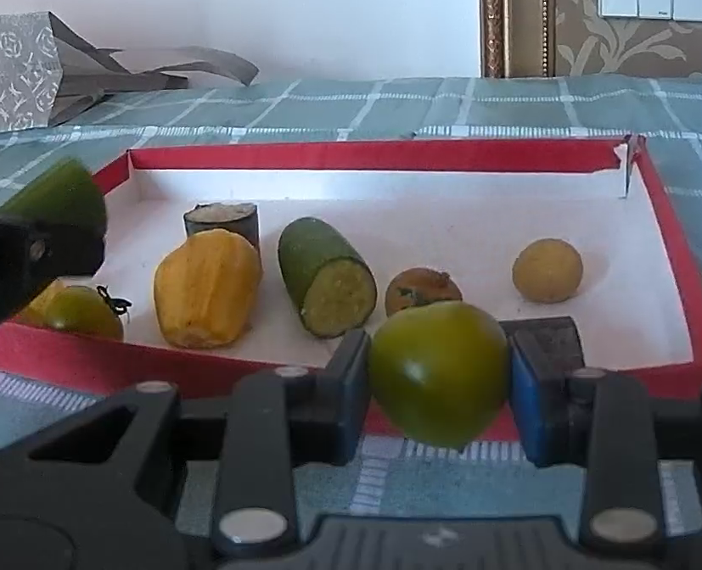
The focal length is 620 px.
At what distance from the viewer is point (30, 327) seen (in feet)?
0.755

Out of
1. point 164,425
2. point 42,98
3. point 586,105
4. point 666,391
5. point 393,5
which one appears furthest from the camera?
point 393,5

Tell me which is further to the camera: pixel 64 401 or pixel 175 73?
pixel 175 73

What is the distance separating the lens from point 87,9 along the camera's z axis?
844 millimetres

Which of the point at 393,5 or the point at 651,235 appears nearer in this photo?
the point at 651,235

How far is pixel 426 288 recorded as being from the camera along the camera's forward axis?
24.6 cm

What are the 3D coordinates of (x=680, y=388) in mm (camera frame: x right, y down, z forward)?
(99, 35, 175)

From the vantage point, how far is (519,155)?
0.341 metres

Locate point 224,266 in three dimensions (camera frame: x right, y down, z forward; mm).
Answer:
(-52, -7, 260)

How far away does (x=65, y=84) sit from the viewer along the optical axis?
0.588 metres

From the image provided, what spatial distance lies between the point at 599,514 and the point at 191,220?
25.6 cm

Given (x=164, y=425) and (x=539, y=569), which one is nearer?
(x=539, y=569)

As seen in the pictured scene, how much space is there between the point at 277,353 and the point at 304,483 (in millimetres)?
70

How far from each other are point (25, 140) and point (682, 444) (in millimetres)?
648

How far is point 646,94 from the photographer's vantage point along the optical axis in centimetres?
51.8

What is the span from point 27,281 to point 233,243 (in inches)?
4.92

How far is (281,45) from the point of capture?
814 millimetres

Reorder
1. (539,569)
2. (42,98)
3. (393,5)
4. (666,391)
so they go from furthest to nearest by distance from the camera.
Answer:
(393,5), (42,98), (666,391), (539,569)

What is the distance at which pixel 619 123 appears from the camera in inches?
18.18

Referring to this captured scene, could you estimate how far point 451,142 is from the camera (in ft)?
1.147

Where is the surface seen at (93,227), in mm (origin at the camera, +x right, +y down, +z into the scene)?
(-94, -18, 216)

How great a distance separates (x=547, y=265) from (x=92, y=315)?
0.617 feet

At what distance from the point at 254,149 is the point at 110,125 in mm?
272
